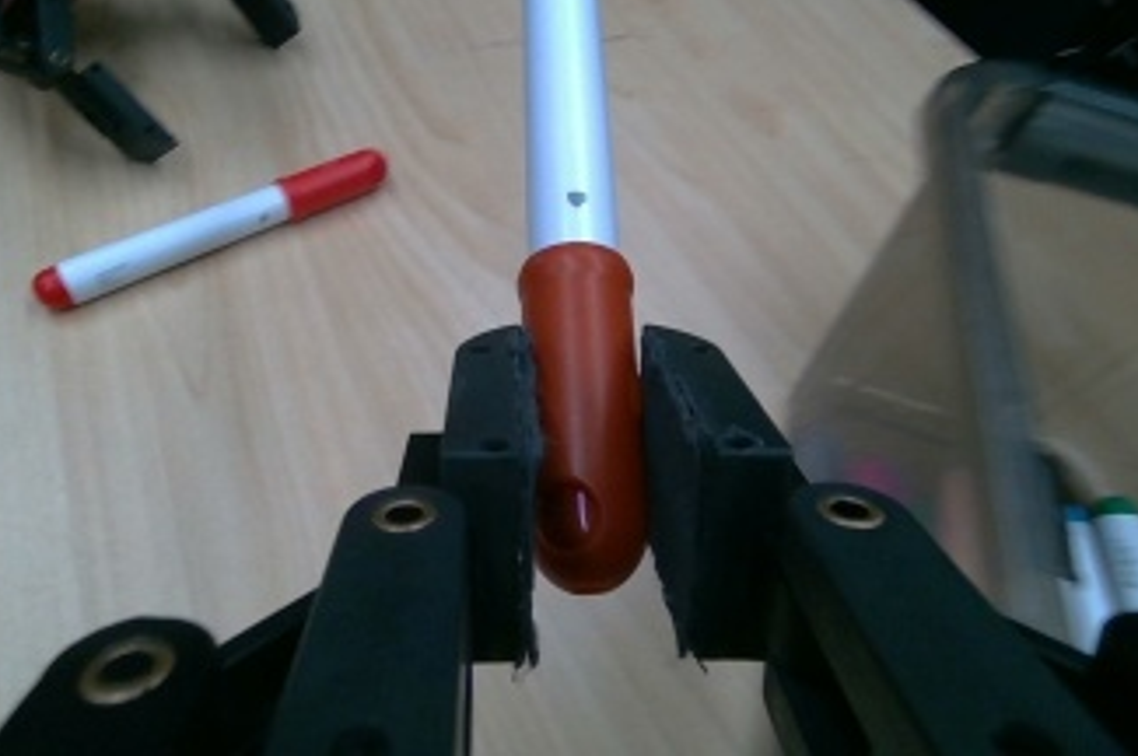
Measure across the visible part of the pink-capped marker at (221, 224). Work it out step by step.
True size: about 13.2 cm
Edges: (36, 296), (382, 162)
Apparent size = sqrt((382 - 36)^2 + (296 - 162)^2) = 371 px
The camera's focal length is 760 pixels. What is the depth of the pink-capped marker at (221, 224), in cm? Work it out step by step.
Depth = focal length * true size / apparent size = 760 * 13.2 / 371 = 27.0 cm
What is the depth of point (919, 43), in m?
0.467
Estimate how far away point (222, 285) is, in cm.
27.9
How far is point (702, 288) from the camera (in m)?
0.317
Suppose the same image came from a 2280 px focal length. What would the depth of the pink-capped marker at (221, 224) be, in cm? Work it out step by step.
Depth = focal length * true size / apparent size = 2280 * 13.2 / 371 = 81.1 cm
